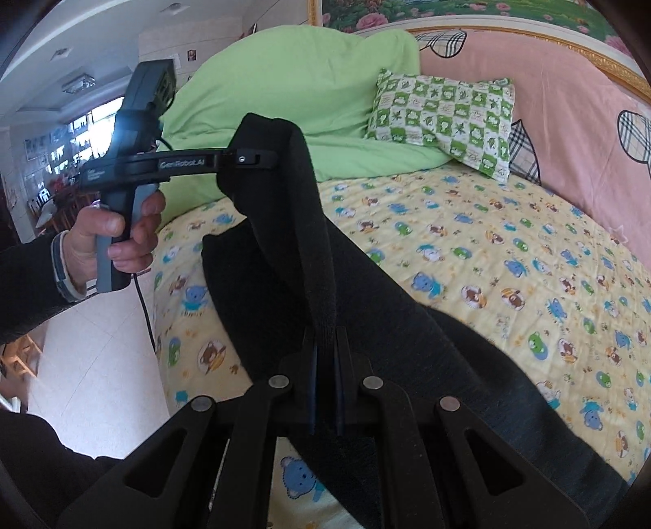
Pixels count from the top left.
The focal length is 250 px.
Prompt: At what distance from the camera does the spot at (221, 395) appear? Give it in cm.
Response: 16.3 cm

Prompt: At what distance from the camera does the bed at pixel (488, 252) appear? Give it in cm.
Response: 27.2 cm

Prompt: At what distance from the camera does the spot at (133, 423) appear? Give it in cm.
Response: 61.4 cm

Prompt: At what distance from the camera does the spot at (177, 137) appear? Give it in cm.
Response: 51.5 cm

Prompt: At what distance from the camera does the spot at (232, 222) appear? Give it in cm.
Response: 34.1 cm

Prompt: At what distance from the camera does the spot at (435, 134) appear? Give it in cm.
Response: 43.3 cm

